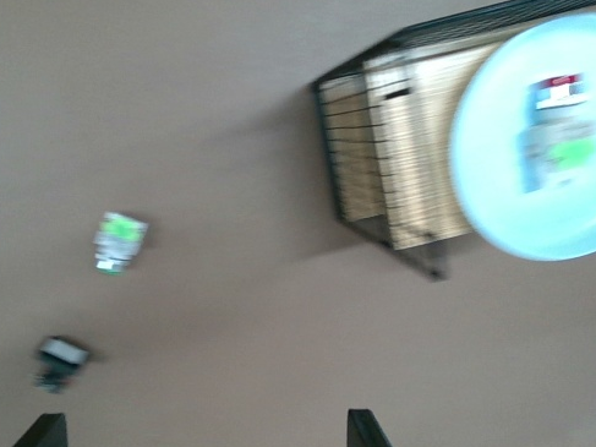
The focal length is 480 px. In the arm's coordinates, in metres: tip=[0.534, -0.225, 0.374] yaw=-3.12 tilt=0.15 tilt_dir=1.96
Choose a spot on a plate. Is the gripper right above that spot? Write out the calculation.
Plate: at (567, 219)
Going straight down, the gripper lands at: (211, 221)
Offset right in the image ≈ 0.293 m
Offset up in the image ≈ 0.024 m
Image right, in the arm's axes = (cos(yaw), sin(yaw)) = (cos(-3.12), sin(-3.12)) = (-1.000, -0.022)
Image up, in the arm's axes = (-sin(yaw), cos(yaw)) = (0.022, -1.000)
Move = offset right × image right + offset up × image up = 0.293 × (-1.000, -0.022) + 0.024 × (0.022, -1.000) = (-0.292, -0.030) m
Target = tip + move = (0.534, -0.225) + (-0.292, -0.030) = (0.242, -0.255) m
Distance to move = √((-0.292)² + (-0.030)²) = 0.294 m
Lined up (within 0.02 m)? 0.294 ≥ 0.02, so no
